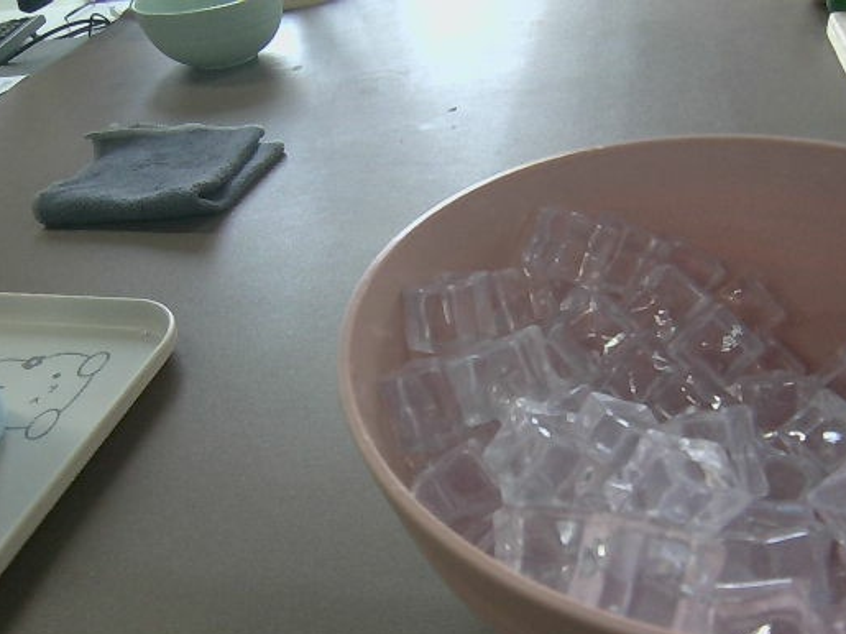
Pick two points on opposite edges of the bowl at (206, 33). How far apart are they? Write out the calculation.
Real span ≈ 11.1 cm
Edges: (145, 34), (275, 34)
Apparent span = 275 − 145 = 130 px
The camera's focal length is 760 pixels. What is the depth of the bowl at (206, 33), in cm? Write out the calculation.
Distance from the camera = focal length × real span / apparent span = 760 × 11.1 / 130 = 64.9 cm
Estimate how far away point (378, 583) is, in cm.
25.8
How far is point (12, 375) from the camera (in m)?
0.367
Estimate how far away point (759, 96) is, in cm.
51.4
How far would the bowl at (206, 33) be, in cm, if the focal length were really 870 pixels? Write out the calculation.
Distance from the camera = focal length × real span / apparent span = 870 × 11.1 / 130 = 74.3 cm
